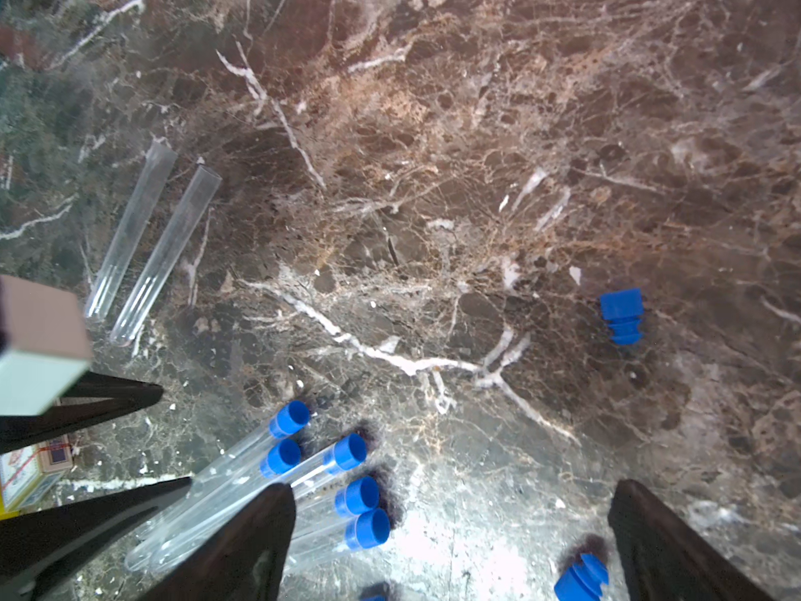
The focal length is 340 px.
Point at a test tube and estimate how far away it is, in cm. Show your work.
Position in the image: (205, 182)
Edges: (118, 343), (211, 171)
Span in the image = √((211 − 118)² + (343 − 171)²) = 196 px
Real span ≈ 15.2 cm
Distance = focal length × real span ÷ span in the image = 340 × 15.2 ÷ 196 = 26.4 cm
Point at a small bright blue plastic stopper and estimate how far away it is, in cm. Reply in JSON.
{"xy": [284, 455], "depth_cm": 19.6}
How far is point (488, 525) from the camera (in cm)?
16.2
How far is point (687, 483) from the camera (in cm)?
13.7
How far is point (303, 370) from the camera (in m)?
0.210
